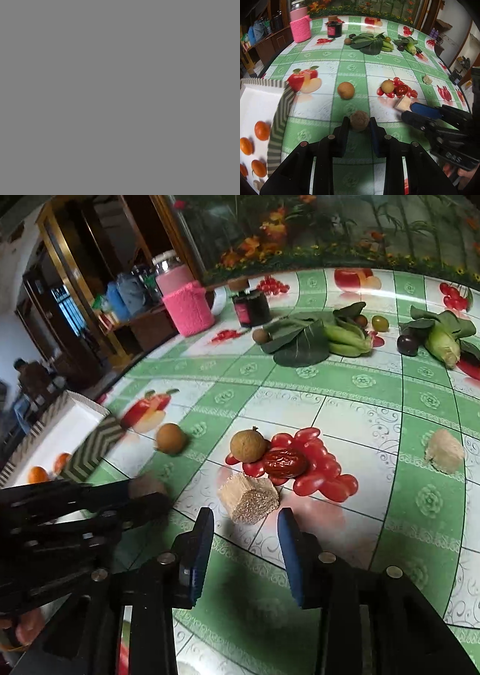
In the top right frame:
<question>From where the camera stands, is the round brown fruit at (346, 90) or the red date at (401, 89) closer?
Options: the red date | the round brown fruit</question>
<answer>the round brown fruit</answer>
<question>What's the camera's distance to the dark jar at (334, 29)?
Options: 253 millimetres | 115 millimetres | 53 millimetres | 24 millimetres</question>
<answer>253 millimetres</answer>
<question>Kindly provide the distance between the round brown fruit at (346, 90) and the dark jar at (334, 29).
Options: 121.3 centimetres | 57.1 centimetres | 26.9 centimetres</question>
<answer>26.9 centimetres</answer>
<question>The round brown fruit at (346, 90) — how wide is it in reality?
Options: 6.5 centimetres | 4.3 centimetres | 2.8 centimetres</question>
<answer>2.8 centimetres</answer>
